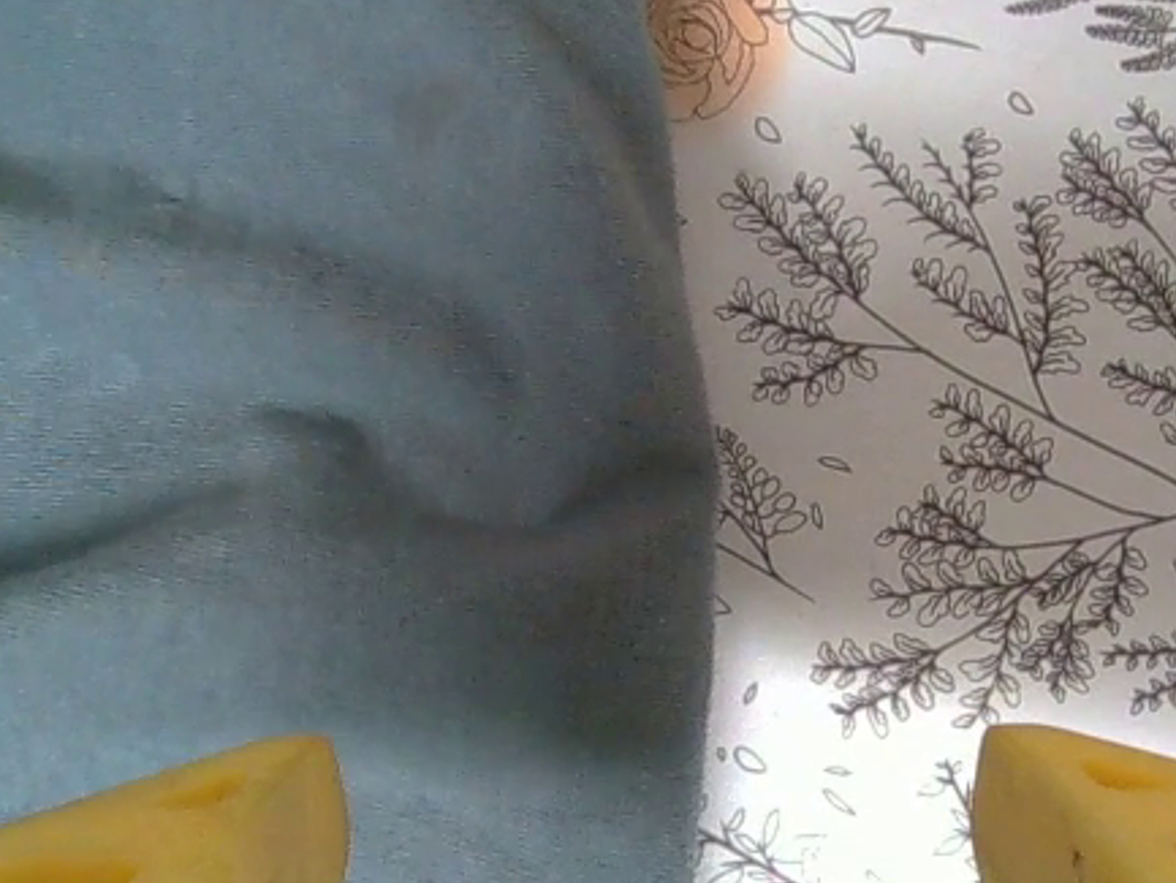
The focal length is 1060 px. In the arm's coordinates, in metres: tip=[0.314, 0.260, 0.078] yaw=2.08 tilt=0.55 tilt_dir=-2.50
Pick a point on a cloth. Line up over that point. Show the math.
Cloth: at (237, 389)
Spot straight below the gripper: (685, 680)
Gap right in the picture ≈ -0.060 m
Gap up in the picture ≈ 0.040 m
Picture right, in the arm's axes = (cos(yaw), sin(yaw)) = (cos(2.08), sin(2.08)) = (-0.487, 0.873)
Picture up, in the arm's axes = (-sin(yaw), cos(yaw)) = (-0.873, -0.487)
Move = gap right × picture right + gap up × picture up = -0.060 × (-0.487, 0.873) + 0.040 × (-0.873, -0.487) = (-0.006, -0.072) m
New position = tip + move = (0.314, 0.260) + (-0.006, -0.072) = (0.308, 0.188) m
Length of the move = √((-0.006)² + (-0.072)²) = 0.072 m
Lined up to begin with (within 0.02 m)? 0.072 ≥ 0.02, so no
